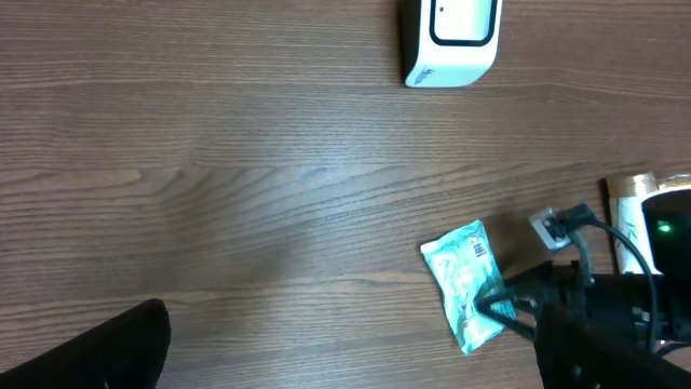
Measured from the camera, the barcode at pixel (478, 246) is 413 millimeters away.
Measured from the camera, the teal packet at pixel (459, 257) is 408 millimeters away.
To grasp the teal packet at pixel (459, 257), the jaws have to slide right.
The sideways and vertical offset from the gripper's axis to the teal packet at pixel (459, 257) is 130 millimeters to the right and 172 millimeters down.
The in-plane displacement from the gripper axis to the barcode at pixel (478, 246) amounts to 154 millimeters to the right and 164 millimeters down.
